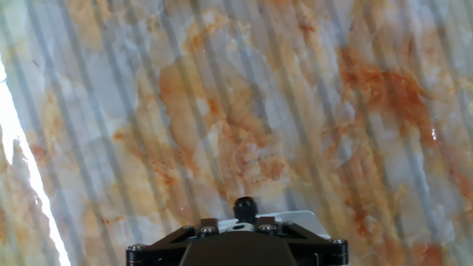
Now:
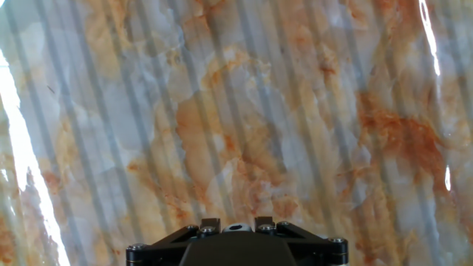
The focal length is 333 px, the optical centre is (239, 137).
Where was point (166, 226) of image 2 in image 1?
[155, 193]
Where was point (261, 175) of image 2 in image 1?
[246, 137]
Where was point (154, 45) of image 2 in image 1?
[134, 13]
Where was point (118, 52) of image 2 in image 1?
[99, 22]
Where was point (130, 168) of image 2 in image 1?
[116, 137]
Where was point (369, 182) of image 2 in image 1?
[355, 138]
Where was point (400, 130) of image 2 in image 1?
[382, 84]
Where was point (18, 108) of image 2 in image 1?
[5, 83]
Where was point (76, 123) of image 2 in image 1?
[61, 95]
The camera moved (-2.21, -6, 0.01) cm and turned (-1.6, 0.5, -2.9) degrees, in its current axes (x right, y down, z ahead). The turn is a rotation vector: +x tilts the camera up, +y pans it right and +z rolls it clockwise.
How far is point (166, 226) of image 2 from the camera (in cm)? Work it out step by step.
Same point in image 1: (155, 193)
Lens distortion: small
Corrected for the turn = (155, 193) rotated by (1.6, -0.5, 2.9) degrees = (150, 179)
Parallax in y = 179 − 226 = -47 px
Pixels from centre = 179 − 137 = 42 px
Depth = (focal length × move down − pixels from centre × move ahead) / parallax = (333 × (-6) − 42 × 0.01) / (-47) = (-1998 − 0.42) / (-47) = -1998.42 / (-47) = 42.5 cm
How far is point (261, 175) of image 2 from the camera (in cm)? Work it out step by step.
Same point in image 1: (246, 137)
Lens distortion: small
Corrected for the turn = (246, 137) rotated by (1.6, -0.5, 2.9) degrees = (243, 128)
Parallax in y = 128 − 175 = -47 px
Pixels from centre = 128 − 137 = -9 px
Depth = (focal length × move down − pixels from centre × move ahead) / parallax = (333 × (-6) − (-9) × 0.01) / (-47) = (-1998 − (-0.09)) / (-47) = -1997.91 / (-47) = 42.5 cm
